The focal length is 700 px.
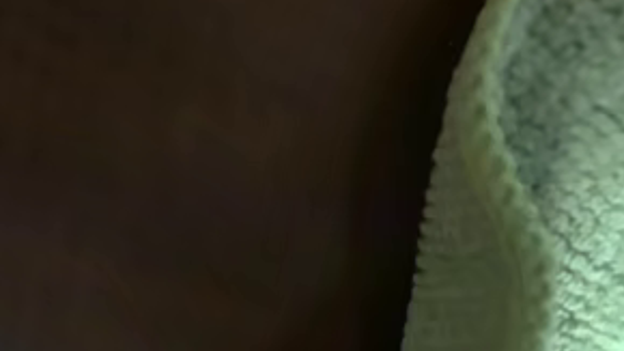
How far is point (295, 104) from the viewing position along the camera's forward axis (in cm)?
7.0

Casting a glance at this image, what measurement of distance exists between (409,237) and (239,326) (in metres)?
0.02

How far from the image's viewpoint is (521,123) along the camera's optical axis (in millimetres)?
84

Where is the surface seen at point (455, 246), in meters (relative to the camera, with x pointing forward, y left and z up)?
(0.081, -0.017, -0.008)

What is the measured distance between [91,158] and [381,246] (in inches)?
1.38

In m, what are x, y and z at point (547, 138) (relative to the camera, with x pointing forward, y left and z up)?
(0.087, -0.030, 0.005)

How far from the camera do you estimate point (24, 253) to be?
67 mm

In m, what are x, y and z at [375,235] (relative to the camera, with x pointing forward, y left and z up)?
(0.082, -0.008, -0.007)

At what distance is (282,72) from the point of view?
0.222ft

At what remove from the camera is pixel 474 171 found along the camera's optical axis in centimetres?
8.0

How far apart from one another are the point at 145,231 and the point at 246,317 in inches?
0.68

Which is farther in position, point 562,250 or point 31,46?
point 562,250

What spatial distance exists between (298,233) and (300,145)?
0.036ft

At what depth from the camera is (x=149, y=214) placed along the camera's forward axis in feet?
0.23

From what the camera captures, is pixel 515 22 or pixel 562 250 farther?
pixel 562 250

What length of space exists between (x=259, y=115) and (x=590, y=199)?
53 mm

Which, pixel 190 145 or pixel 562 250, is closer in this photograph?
pixel 190 145

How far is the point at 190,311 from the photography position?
77 mm

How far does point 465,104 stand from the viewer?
0.251 ft

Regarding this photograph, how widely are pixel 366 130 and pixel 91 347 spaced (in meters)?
0.04

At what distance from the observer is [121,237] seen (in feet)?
0.23
